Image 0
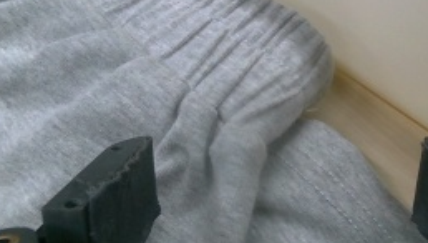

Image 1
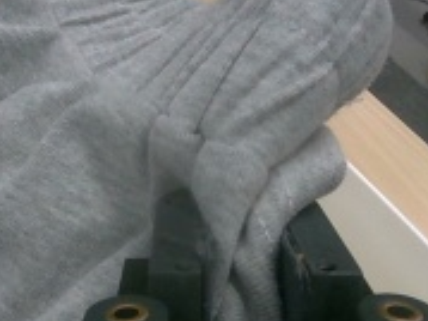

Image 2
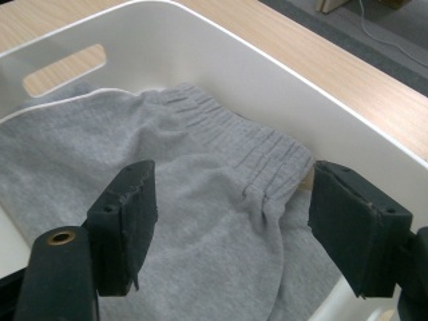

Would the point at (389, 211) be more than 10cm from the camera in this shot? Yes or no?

No.

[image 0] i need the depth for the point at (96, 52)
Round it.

Around 18cm.

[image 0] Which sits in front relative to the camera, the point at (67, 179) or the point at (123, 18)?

The point at (67, 179).

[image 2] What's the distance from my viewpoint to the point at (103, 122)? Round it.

Around 20cm.

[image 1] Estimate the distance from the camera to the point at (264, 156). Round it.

Around 9cm.

